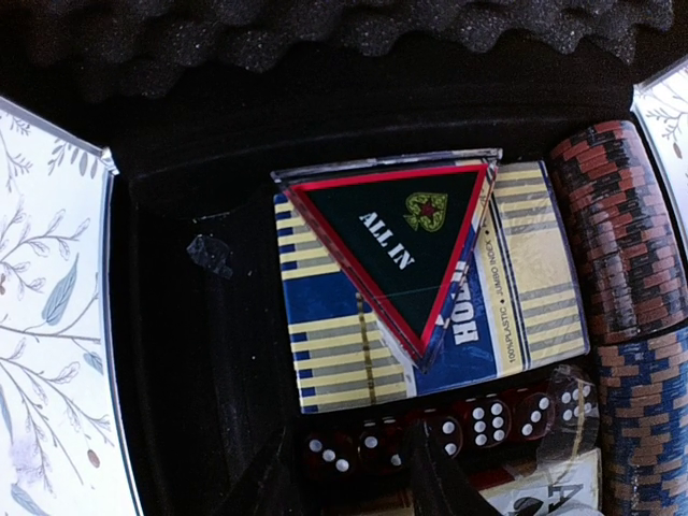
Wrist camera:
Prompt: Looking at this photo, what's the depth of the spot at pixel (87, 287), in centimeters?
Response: Roughly 12.8 cm

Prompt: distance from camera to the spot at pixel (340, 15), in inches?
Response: Roughly 3.2 in

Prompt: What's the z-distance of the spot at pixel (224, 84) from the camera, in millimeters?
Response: Roughly 97 mm

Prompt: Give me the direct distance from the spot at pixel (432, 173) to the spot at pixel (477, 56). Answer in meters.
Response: Roughly 0.042 m

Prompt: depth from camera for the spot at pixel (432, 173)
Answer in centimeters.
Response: Roughly 10.3 cm

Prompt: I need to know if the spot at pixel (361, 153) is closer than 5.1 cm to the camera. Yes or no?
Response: No

